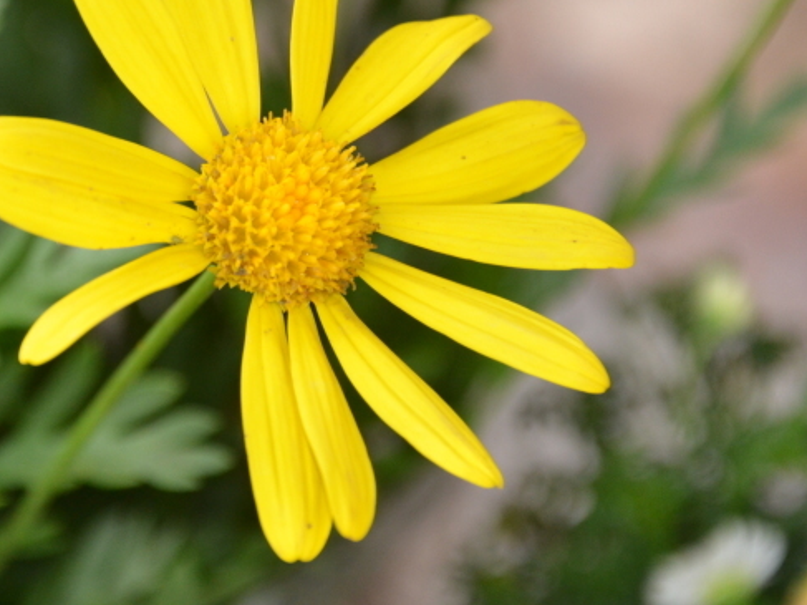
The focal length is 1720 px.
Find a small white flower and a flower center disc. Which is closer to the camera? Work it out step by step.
Small white flower: at (715, 574), depth ≈ 20.5 cm
Flower center disc: at (285, 211), depth ≈ 13.7 cm
Depths: 13.7 < 20.5
Closer to the camera: flower center disc
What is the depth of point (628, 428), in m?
0.235
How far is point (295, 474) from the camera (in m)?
0.133
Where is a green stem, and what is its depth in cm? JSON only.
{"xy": [60, 468], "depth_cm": 14.3}
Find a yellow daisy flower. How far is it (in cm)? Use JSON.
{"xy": [290, 201], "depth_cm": 13.9}
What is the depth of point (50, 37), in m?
0.226
